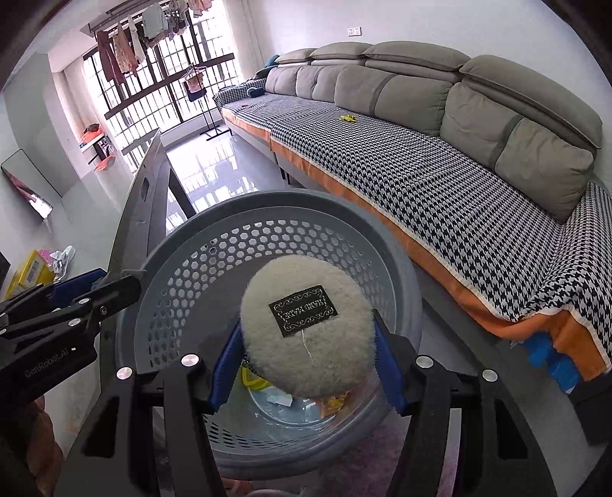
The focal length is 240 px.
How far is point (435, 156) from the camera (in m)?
0.761
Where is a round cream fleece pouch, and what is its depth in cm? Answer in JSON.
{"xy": [305, 313], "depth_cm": 9.5}
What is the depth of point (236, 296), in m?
0.318
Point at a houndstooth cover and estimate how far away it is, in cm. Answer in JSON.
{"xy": [500, 232], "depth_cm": 48.0}
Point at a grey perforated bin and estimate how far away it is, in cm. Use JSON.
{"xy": [201, 271], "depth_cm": 27.3}
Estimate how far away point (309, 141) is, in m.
0.929
